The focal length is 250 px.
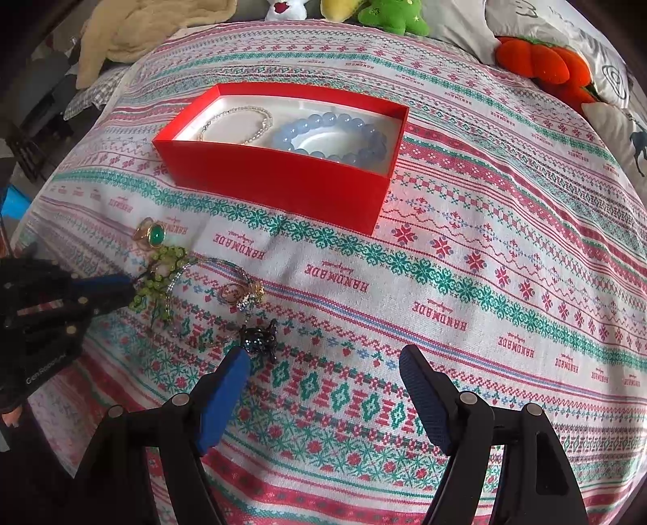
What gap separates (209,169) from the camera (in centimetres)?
14.7

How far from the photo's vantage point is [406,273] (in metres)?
0.152

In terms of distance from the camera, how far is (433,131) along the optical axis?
0.190 metres

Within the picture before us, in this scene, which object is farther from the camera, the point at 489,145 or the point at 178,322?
the point at 489,145

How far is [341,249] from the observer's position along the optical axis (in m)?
0.157

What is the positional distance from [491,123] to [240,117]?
29.9cm

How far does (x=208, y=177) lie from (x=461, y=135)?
0.238 m

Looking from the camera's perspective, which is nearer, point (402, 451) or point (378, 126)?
point (402, 451)

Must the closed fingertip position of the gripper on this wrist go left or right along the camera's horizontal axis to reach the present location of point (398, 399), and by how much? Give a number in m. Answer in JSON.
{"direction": "right", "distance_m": 0.041}

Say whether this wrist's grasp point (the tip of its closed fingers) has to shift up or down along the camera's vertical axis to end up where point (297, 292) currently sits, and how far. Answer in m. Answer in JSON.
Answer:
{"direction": "up", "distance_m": 0.031}

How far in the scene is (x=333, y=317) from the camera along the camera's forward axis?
5.64 inches

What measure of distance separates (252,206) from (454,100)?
0.964ft

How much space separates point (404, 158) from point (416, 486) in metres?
0.244

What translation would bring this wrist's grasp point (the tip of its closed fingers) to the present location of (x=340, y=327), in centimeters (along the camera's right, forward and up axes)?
(0.8, 1.2, 1.1)

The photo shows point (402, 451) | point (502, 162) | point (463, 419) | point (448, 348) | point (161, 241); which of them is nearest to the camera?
point (463, 419)

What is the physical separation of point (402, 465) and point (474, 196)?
201mm

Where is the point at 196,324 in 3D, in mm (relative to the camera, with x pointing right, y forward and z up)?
(-79, 138, -25)

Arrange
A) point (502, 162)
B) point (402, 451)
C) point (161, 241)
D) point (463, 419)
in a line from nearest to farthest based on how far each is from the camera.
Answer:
1. point (463, 419)
2. point (402, 451)
3. point (161, 241)
4. point (502, 162)

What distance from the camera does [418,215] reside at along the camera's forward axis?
0.549ft

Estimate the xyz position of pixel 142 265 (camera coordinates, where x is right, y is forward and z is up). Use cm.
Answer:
(-14.0, 15.4, 1.4)

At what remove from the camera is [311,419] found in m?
0.117

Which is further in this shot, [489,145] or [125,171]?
[489,145]

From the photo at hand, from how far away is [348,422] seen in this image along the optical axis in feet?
0.382

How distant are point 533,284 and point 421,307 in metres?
0.110

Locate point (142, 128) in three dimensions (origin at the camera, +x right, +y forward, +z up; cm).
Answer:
(-22.1, 19.8, 19.0)

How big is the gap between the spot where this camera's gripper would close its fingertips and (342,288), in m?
0.040

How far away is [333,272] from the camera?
0.153 m
